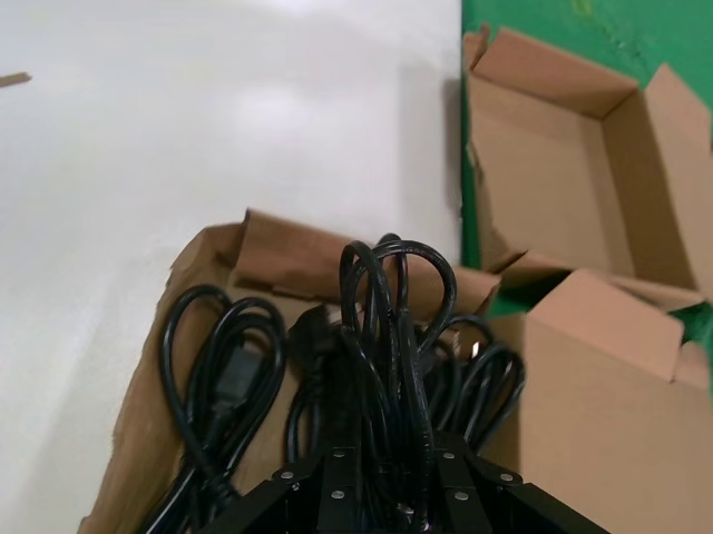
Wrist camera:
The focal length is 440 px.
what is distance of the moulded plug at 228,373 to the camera 252 millimeters
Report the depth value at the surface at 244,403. 249 millimeters
